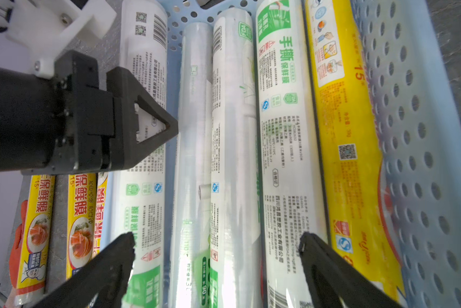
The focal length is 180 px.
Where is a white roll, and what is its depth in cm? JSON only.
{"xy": [234, 198], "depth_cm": 15.6}
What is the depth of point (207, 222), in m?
0.17
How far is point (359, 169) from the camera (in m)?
0.13
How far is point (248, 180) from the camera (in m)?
0.16
